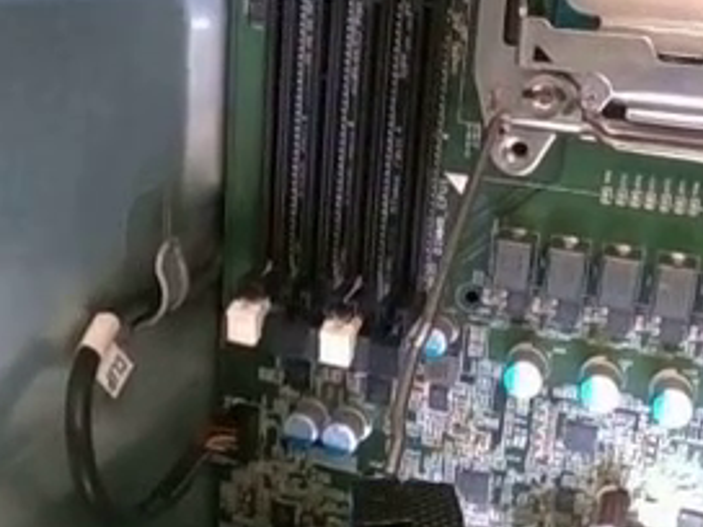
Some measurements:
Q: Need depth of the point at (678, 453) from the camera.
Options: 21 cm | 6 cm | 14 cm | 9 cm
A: 21 cm
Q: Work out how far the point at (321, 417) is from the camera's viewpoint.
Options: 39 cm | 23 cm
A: 23 cm
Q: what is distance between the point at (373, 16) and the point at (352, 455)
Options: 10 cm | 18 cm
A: 10 cm
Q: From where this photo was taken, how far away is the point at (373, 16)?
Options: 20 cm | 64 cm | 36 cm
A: 20 cm
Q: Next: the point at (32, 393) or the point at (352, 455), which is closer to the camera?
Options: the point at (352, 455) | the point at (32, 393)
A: the point at (32, 393)
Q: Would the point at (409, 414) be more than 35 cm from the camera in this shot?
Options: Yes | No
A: No
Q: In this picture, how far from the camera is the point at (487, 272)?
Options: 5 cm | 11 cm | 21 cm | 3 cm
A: 21 cm
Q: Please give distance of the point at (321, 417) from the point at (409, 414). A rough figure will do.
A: 2 cm
